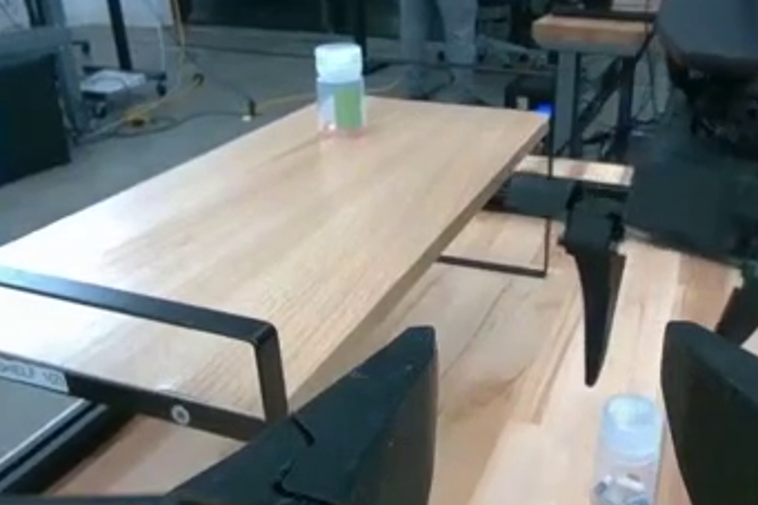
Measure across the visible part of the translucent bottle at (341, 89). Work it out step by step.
Physical span ≈ 6.2 cm
Opposite edges: (341, 43), (341, 132)
Span in pixels = 132 - 43 = 89 px
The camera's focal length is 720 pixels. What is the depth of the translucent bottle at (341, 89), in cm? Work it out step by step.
Distance = focal length · physical span / span in pixels = 720 · 6.2 / 89 = 50.2 cm
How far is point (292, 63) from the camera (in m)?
4.771
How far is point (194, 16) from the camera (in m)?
4.686
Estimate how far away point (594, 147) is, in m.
2.882
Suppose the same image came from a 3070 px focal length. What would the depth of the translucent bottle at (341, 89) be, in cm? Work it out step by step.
Distance = focal length · physical span / span in pixels = 3070 · 6.2 / 89 = 213.9 cm
